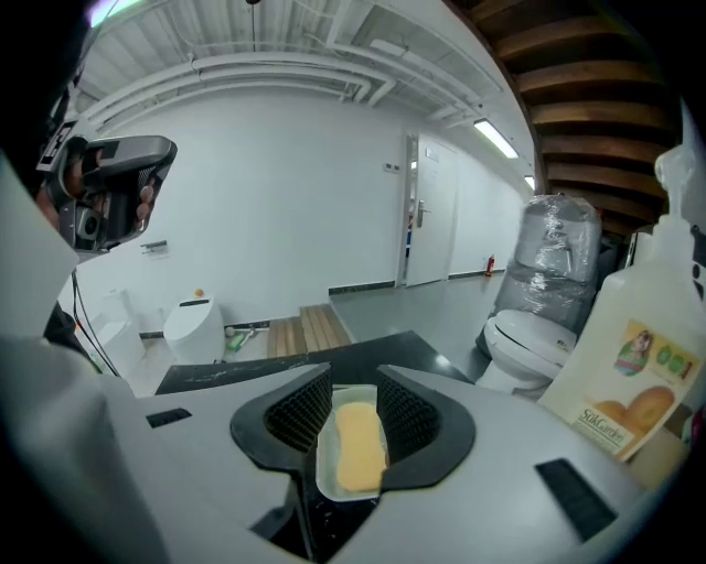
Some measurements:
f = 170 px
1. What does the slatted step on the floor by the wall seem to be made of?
Wood, or something that looks like it.
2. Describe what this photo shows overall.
A wide, fisheye view shows a large white-walled room with exposed pipes on the ceiling, a partly open door and several toilets on the floor. In the foreground, black gripper jaws are around a pale dish holding a yellow-orange bar. A pump bottle stands close by on the right, and a hand is holding a device at the upper left.
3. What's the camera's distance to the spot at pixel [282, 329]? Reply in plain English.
Estimated at 1.61 m.
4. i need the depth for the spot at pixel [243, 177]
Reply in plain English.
Estimated at 1.21 m.
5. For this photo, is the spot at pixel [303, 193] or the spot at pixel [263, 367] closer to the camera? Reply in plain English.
That would be the spot at pixel [263, 367].
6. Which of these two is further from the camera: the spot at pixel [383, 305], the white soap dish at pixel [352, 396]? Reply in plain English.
the spot at pixel [383, 305]
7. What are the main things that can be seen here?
Black gripper jaws, a yellow-orange bar in a pale dish, a pump bottle, toilets, a door, a fire extinguisher, ceiling pipes and plastic-wrapped objects.
